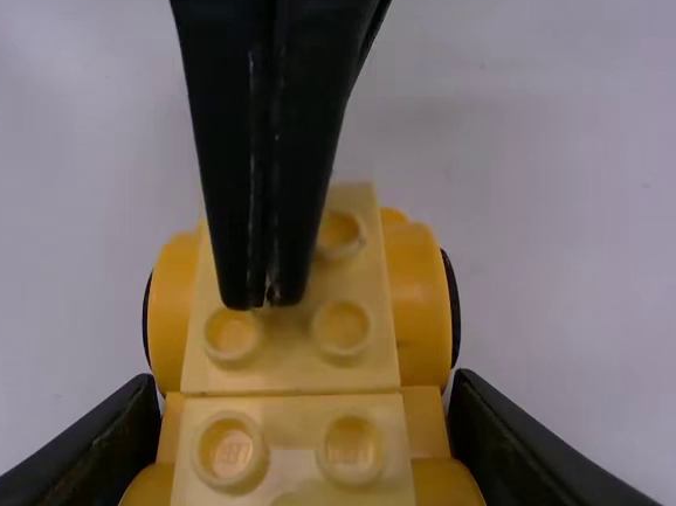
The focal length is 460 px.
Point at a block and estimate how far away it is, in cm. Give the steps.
Pixel: (323, 450)
Endpoints: (178, 449), (407, 449)
Span in pixels = 407 − 178 = 229 px
True span ≈ 3.1 cm
Depth = focal length × true span / span in pixels = 460 × 3.1 / 229 = 6.2 cm
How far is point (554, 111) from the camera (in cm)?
14.8
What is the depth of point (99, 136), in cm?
15.6
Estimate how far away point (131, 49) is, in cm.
18.4
